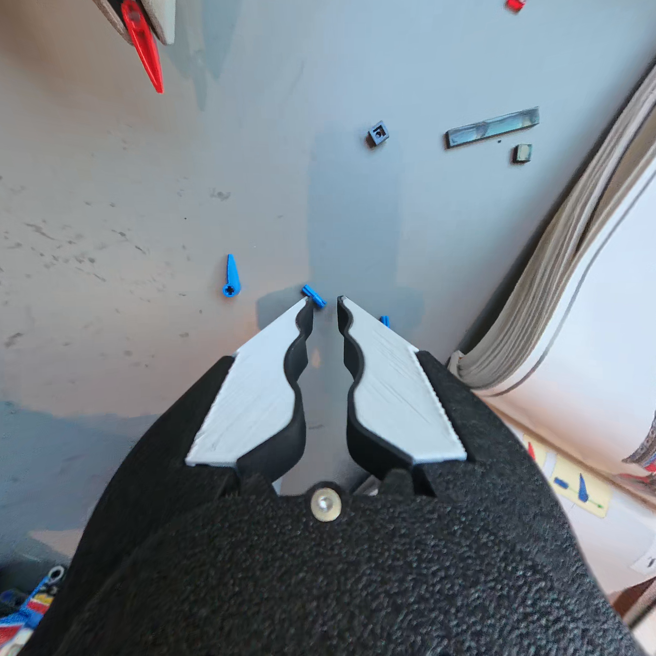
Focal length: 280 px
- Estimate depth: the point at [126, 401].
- 16.5 cm, roughly.
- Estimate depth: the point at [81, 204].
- 14.0 cm, roughly.
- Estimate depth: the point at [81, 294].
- 14.9 cm, roughly.
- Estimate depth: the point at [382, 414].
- 7.4 cm, roughly.
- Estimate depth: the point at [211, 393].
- 7.9 cm, roughly.
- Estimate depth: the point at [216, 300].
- 15.5 cm, roughly.
